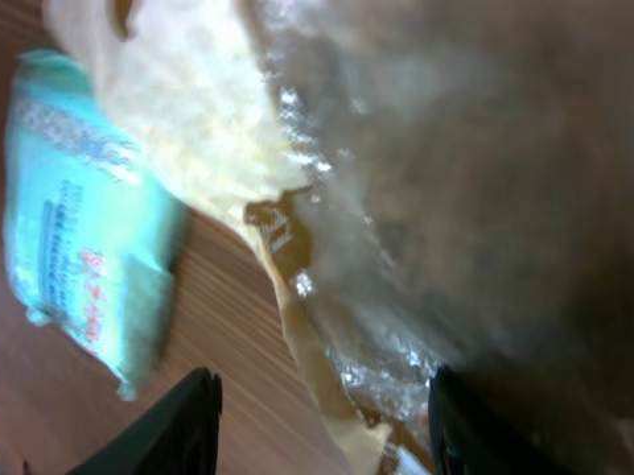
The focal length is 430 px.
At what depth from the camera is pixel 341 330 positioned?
122mm

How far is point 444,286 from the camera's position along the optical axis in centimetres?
10.2

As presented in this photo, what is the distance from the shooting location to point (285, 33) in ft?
0.338

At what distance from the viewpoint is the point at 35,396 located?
297mm

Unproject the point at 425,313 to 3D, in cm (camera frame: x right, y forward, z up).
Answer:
(2.8, 10.7, -1.9)

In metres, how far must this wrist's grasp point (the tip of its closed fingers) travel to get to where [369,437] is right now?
0.042

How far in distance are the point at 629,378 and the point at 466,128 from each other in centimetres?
6.3

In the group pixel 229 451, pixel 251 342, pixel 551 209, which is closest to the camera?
pixel 551 209

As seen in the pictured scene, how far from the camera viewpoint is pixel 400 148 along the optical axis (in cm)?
10.4

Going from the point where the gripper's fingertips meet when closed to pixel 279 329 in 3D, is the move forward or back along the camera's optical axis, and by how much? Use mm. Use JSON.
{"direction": "forward", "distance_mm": 46}

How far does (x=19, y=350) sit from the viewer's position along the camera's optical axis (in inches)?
11.46

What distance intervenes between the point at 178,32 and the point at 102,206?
0.064 metres

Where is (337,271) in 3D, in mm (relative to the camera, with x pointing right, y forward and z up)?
(6, 119, -9)

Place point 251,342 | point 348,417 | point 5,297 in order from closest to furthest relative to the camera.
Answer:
point 348,417
point 251,342
point 5,297

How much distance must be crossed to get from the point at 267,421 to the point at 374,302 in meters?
0.073

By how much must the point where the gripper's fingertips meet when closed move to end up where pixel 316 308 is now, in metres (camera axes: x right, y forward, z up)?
(-0.004, 0.030, 0.014)

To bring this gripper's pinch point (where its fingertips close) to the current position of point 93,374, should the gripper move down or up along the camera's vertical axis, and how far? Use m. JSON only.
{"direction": "down", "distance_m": 0.039}

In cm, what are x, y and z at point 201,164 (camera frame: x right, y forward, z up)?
(-3.3, 12.3, 2.1)

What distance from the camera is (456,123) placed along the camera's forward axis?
0.095 m

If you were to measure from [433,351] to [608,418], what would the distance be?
1.56 inches

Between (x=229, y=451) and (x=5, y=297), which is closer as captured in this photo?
(x=229, y=451)

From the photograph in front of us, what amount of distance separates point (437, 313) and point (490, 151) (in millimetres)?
41

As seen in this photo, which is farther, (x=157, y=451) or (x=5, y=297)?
(x=5, y=297)

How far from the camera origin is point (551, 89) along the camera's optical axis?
81 millimetres

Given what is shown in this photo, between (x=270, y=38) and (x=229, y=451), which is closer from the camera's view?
(x=270, y=38)

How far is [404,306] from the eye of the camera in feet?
0.362

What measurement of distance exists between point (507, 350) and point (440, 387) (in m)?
0.023
